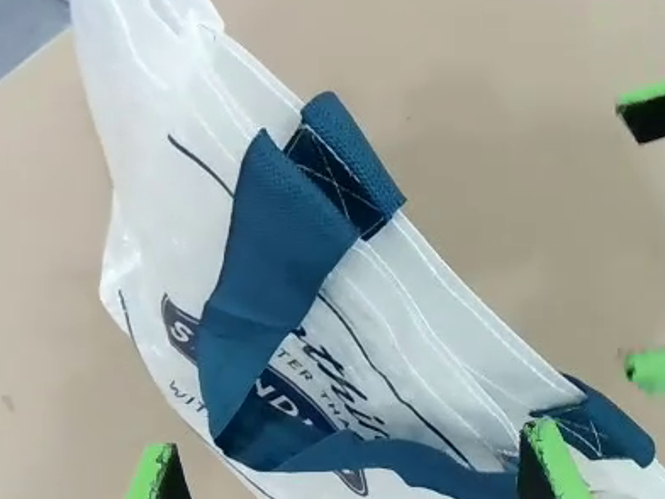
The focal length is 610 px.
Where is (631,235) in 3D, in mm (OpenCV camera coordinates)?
(253, -16, 478)

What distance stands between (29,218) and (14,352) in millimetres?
96

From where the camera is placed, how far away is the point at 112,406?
406 millimetres

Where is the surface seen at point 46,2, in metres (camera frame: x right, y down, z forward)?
(-0.672, -0.583, 1.254)

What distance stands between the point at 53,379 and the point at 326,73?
0.975 feet

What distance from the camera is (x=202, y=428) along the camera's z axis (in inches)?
15.71

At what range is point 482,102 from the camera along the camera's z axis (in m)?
0.464

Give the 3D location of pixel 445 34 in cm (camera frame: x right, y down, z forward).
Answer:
(8.7, -17.2, 46.3)

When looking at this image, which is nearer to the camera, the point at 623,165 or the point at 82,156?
the point at 82,156

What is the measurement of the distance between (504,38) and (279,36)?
0.601 ft

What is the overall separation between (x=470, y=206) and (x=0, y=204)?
0.351 m

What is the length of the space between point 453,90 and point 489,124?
0.127 ft

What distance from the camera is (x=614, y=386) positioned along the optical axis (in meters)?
0.466

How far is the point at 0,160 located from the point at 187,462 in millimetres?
259

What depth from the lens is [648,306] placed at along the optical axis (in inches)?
18.73

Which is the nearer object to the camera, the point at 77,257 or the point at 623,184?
the point at 77,257

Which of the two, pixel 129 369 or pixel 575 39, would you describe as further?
pixel 575 39

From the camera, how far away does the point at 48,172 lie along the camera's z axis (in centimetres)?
41.0

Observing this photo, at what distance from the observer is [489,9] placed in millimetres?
471

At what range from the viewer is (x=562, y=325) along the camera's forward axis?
0.462 metres

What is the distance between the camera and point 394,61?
1.491ft
